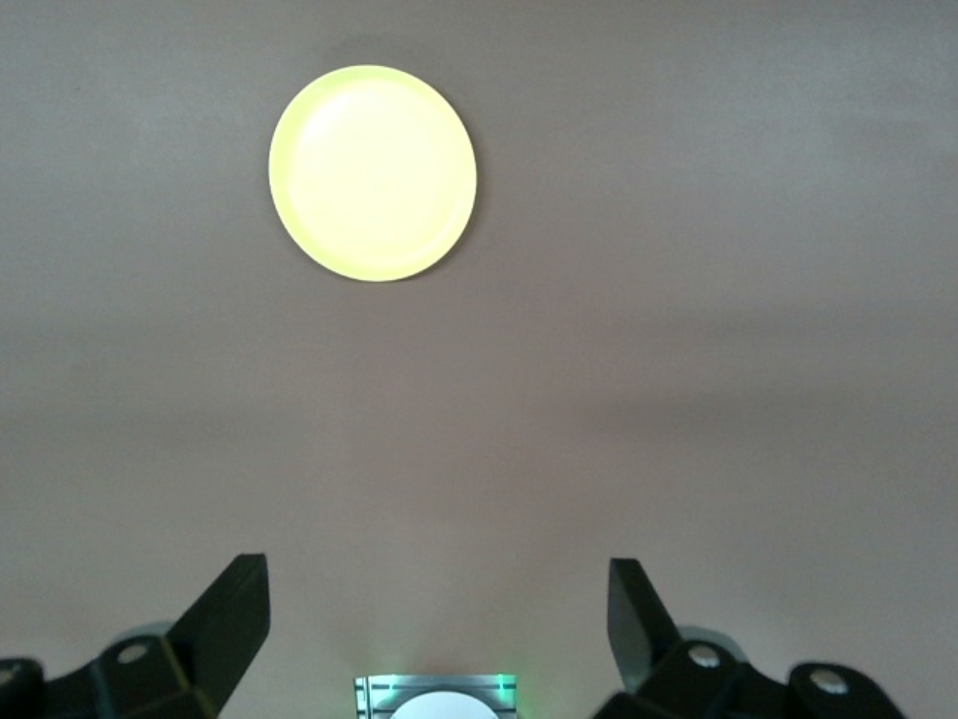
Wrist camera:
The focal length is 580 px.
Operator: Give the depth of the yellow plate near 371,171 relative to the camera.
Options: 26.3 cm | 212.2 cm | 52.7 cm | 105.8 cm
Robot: 52.7 cm
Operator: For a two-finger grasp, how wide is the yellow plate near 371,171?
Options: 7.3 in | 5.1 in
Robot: 7.3 in
